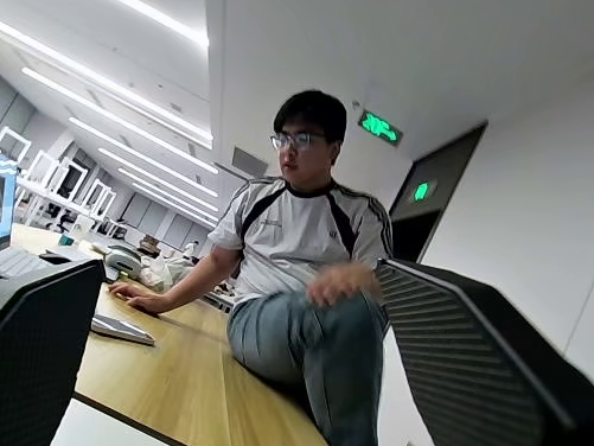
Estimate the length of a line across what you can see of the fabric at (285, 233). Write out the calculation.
Real span ≈ 51.9 cm
Endpoints: (222, 247), (385, 212)
Apparent span = √((385 − 222)² + (247 − 212)²) = 167 px
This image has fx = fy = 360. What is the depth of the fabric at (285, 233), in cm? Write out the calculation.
Distance = focal length × real span ÷ apparent span = 360 × 51.9 ÷ 167 = 111.9 cm
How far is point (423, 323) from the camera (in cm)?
8.1
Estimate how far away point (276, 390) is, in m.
0.912
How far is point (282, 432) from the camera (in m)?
0.656
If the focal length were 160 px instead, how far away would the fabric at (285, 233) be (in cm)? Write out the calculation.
Distance = focal length × real span ÷ apparent span = 160 × 51.9 ÷ 167 = 49.7 cm
